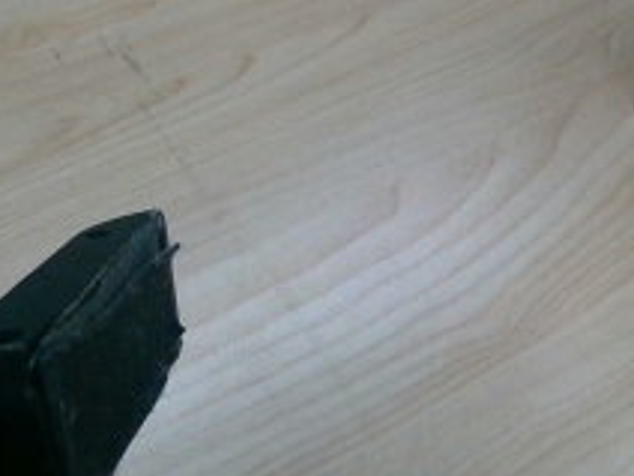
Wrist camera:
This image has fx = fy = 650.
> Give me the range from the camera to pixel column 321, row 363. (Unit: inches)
8.5 inches
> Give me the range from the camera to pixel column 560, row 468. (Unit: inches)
7.7 inches
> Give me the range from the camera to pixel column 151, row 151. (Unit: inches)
10.6 inches
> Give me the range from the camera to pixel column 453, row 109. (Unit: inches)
11.3 inches
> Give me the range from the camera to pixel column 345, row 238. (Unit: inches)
9.7 inches
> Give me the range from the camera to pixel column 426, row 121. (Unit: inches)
11.2 inches
